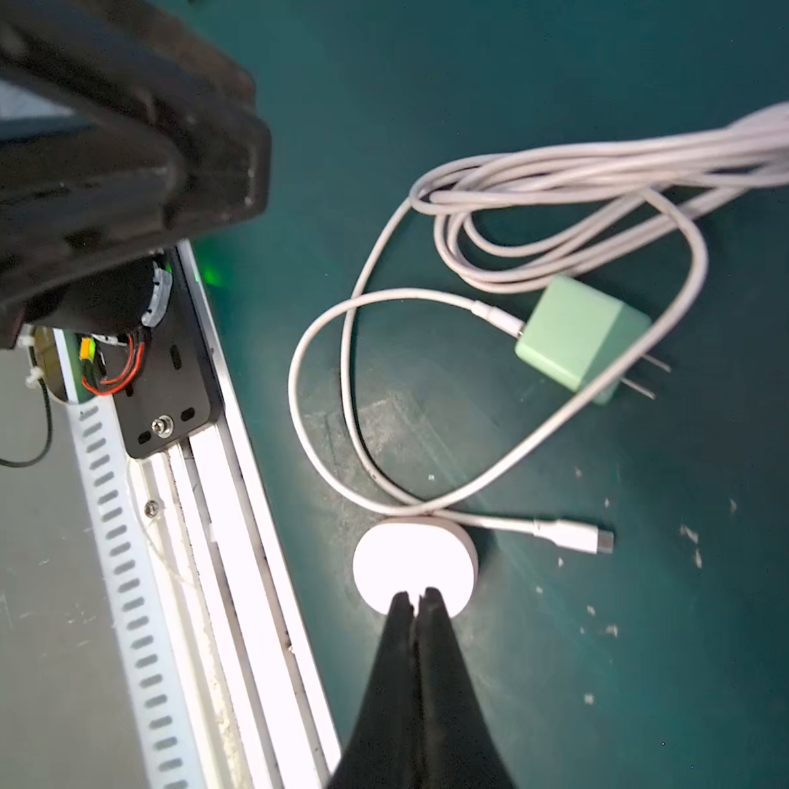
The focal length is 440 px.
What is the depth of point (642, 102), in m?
0.221
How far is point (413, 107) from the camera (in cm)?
25.6
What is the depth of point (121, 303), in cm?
25.9
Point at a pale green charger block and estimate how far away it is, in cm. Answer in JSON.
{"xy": [580, 330], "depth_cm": 19.7}
